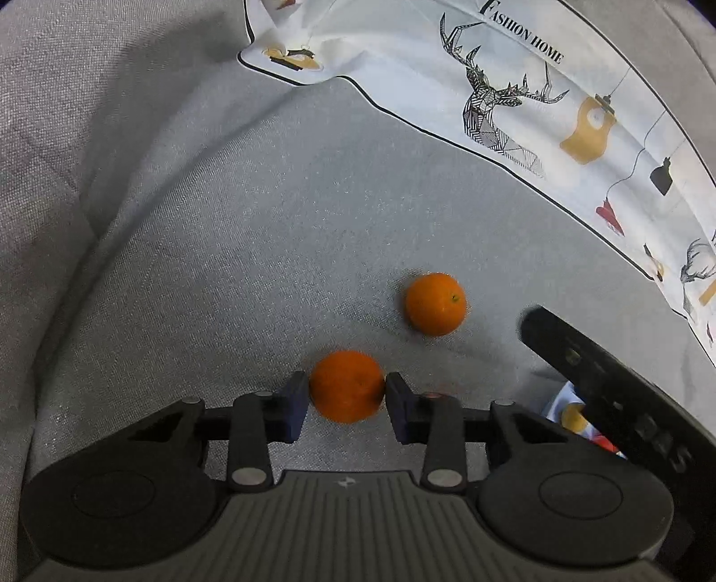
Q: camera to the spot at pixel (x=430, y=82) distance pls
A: Around 12.9 inches.
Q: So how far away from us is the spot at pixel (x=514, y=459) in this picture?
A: The depth is 2.4 inches.
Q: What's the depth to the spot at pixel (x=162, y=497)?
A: 1.9 inches, roughly.
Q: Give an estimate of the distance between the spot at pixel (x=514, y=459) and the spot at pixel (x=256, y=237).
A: The distance is about 7.2 inches.
